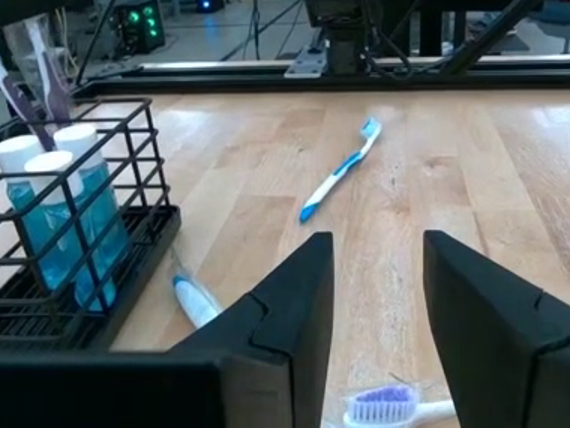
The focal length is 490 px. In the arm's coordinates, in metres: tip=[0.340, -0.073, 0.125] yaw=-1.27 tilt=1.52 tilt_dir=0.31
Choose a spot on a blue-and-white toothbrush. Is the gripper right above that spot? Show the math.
Blue-and-white toothbrush: pixel (371, 129)
Spot straight below the gripper: below the picture
Gap right in the picture ≈ 0.027 m
Gap up in the picture ≈ 0.392 m
Picture right, in the arm's axes = (cos(yaw), sin(yaw)) = (cos(-1.27), sin(-1.27)) = (0.296, -0.955)
Picture up, in the arm's axes = (-sin(yaw), cos(yaw)) = (0.955, 0.296)
Move = gap right × picture right + gap up × picture up = 0.027 × (0.296, -0.955) + 0.392 × (0.955, 0.296) = (0.382, 0.090) m
New position = tip + move = (0.340, -0.073) + (0.382, 0.090) = (0.722, 0.017) m
Distance to move = √(0.382² + 0.090²) = 0.392 m
Lined up (within 0.02 m)? 0.392 ≥ 0.02, so no
